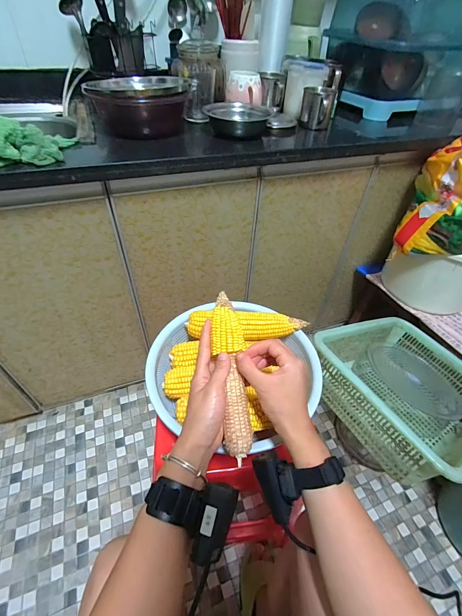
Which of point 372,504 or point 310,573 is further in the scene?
point 372,504

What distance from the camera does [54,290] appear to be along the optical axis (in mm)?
701

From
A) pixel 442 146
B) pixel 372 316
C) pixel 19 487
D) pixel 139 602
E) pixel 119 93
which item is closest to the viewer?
pixel 139 602

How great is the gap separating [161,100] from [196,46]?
0.864 ft

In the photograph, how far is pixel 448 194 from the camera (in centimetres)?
73.7

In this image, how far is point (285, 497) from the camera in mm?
329

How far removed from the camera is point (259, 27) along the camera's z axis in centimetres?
80.9

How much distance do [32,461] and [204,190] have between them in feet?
3.145

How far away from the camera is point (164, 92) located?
2.000 ft

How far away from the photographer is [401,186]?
2.875ft

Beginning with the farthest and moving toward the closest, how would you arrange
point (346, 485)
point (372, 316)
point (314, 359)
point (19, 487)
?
point (372, 316), point (19, 487), point (314, 359), point (346, 485)

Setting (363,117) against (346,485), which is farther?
(363,117)

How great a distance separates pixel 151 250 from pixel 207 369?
43.3 centimetres

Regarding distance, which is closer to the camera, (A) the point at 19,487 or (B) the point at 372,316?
(A) the point at 19,487

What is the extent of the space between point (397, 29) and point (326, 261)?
642mm

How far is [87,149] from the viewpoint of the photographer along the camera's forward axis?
585 mm

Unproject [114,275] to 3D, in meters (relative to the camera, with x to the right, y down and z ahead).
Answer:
(-0.293, -0.081, 0.739)

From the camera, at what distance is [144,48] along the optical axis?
820 millimetres

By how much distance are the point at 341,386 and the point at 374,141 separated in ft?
2.029

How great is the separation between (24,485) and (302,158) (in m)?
1.169

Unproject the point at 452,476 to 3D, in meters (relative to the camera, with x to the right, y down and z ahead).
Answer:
(0.349, 0.266, 0.463)

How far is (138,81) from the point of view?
0.648 meters

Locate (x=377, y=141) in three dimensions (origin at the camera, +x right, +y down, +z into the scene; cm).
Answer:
(37.1, -42.3, 74.4)
